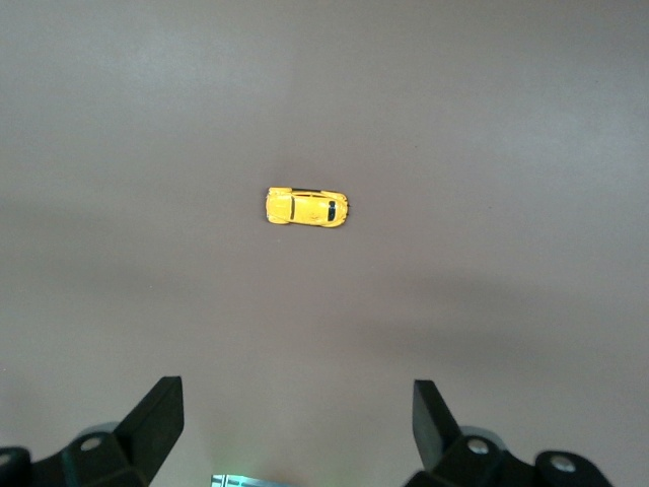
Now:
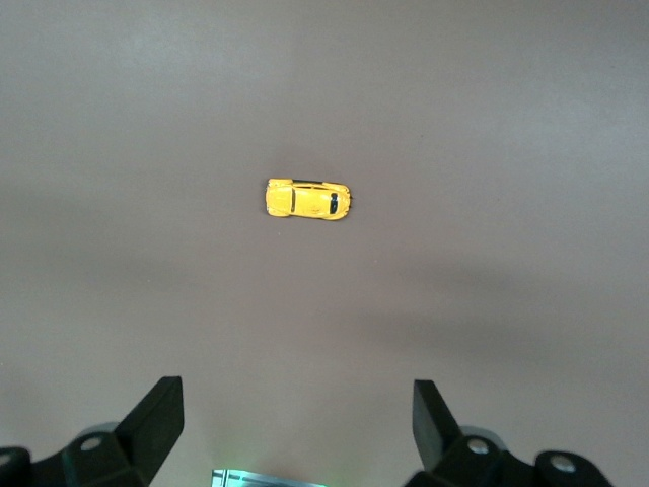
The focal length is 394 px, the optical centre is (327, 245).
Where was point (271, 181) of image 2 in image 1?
[271, 189]
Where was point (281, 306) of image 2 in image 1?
[280, 312]
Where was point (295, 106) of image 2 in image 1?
[294, 117]
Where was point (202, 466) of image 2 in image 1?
[201, 471]
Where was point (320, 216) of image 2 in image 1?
[319, 223]
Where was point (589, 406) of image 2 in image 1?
[582, 409]
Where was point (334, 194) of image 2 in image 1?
[332, 202]
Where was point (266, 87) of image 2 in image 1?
[266, 100]
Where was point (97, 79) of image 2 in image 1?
[105, 92]
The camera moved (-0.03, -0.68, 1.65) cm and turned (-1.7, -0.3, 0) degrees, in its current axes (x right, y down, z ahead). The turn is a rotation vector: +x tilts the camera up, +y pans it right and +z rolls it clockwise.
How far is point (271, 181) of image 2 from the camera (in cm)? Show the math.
In image 1: (271, 189)
Lens distortion: small
Without the rotation = (271, 189) rotated by (1.7, 0.3, 0) degrees = (273, 177)
Parallax in y = 177 - 181 = -4 px, too small to triangulate
Depth by eye ≈ 49.4 cm
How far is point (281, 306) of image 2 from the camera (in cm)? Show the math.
In image 1: (280, 312)
Lens distortion: small
Without the rotation = (280, 312) rotated by (1.7, 0.3, 0) degrees = (282, 300)
Parallax in y = 300 - 306 = -6 px, too small to triangulate
Depth by eye ≈ 54.6 cm
